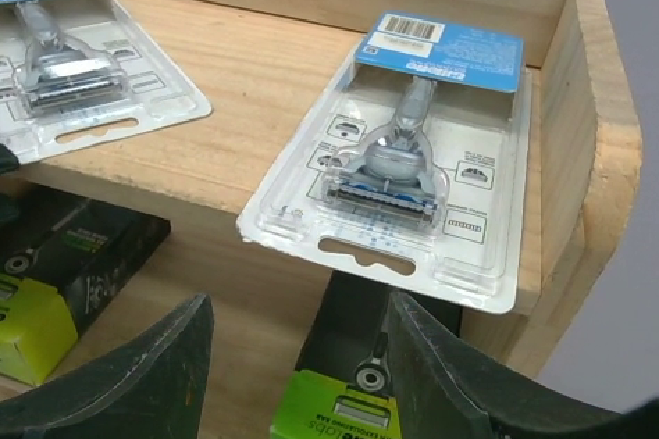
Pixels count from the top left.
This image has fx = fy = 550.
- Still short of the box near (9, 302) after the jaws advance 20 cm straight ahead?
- No
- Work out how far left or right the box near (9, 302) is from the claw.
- Left: 20.5 cm
